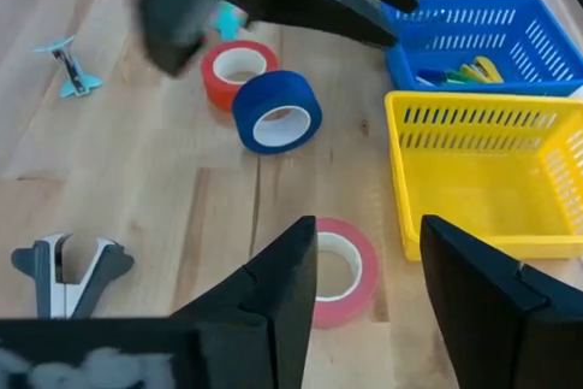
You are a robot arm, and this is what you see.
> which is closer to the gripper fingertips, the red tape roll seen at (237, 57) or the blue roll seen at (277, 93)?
The blue roll
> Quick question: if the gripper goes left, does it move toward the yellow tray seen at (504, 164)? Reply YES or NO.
NO
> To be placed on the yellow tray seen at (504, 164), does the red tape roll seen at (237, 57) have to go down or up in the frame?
Down
